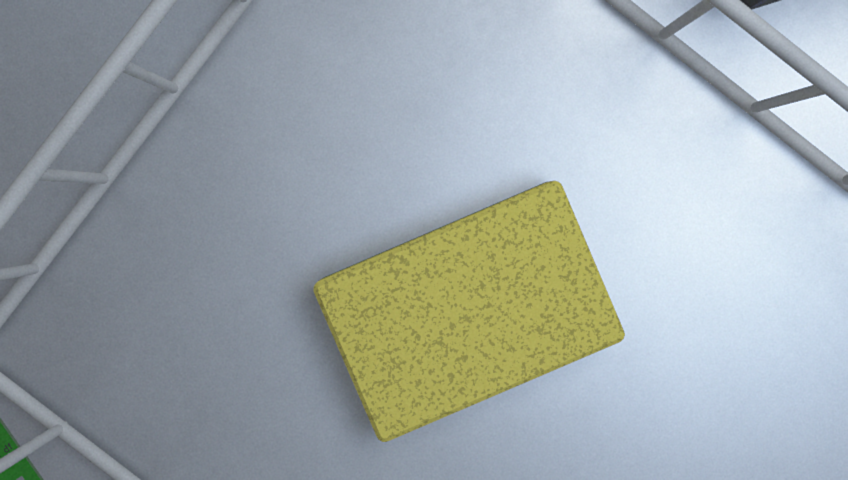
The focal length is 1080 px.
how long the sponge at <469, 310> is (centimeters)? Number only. 11.1
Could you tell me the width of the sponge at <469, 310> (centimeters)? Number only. 7.3
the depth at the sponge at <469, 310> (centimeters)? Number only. 44.7
